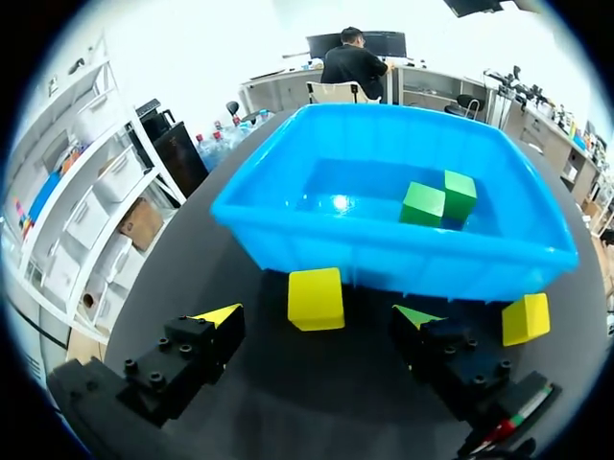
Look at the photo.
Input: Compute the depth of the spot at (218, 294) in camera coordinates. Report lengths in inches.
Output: about 5.9 inches
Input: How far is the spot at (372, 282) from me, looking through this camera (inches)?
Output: about 4.8 inches
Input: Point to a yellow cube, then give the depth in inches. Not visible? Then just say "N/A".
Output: (316, 298), 4.3 inches
